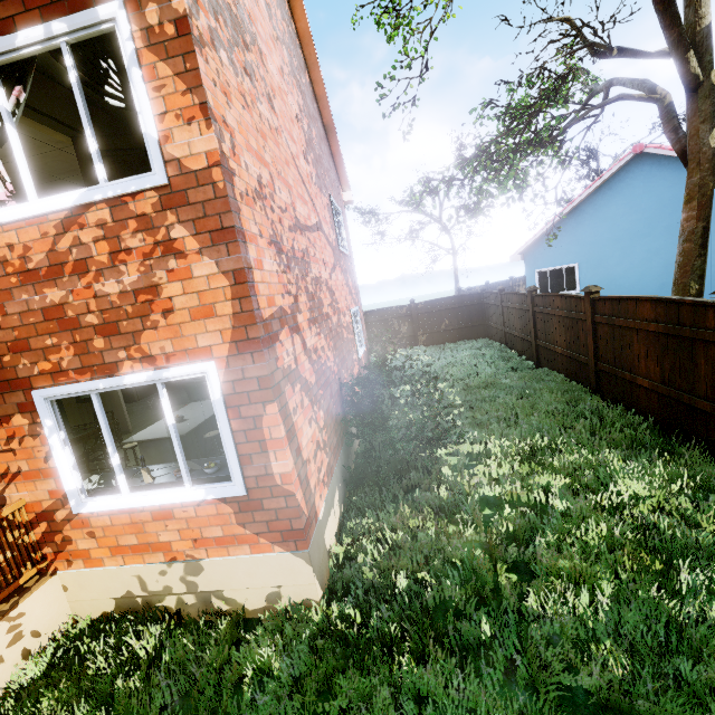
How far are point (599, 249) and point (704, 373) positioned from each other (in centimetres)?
1349

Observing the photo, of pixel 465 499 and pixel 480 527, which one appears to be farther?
pixel 465 499

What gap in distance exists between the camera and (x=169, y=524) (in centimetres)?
382

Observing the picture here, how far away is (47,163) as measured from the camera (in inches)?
259

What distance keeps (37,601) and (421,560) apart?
13.8ft

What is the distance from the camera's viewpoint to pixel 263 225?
3871 millimetres

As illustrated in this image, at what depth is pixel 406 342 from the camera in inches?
706

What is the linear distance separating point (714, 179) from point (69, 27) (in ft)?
33.3

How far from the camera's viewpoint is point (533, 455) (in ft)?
19.5

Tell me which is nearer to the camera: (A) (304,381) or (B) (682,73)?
(A) (304,381)

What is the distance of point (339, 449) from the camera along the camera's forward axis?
5820 millimetres

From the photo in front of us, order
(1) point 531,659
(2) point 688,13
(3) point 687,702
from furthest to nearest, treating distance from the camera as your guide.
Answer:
(2) point 688,13
(1) point 531,659
(3) point 687,702

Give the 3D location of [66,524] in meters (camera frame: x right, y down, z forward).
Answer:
(-3.22, 1.85, 3.96)

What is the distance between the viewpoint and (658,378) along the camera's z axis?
5.96m

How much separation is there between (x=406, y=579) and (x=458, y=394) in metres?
6.32

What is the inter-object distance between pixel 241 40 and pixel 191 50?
167cm

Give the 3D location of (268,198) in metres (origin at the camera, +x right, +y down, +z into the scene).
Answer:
(-1.05, -1.87, 4.21)

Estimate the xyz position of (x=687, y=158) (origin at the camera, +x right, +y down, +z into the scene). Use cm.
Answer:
(662, -400, 716)

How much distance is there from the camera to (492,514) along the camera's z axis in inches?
193

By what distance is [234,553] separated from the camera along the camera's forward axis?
3.80 m

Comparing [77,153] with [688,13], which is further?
[688,13]

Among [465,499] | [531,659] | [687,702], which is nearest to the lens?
[687,702]

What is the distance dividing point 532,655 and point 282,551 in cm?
241
